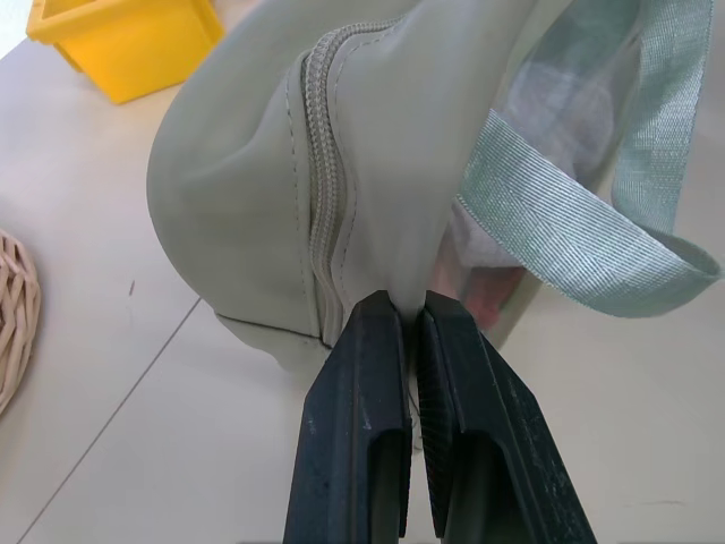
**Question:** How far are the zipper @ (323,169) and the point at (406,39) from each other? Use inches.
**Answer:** The distance is about 1.2 in.

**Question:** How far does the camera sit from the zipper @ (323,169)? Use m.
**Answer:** Roughly 0.094 m from the viewpoint.

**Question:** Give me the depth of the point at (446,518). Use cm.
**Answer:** Close to 6.9 cm.

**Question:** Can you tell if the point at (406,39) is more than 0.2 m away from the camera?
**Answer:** No.

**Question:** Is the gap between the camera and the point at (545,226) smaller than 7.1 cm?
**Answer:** No.

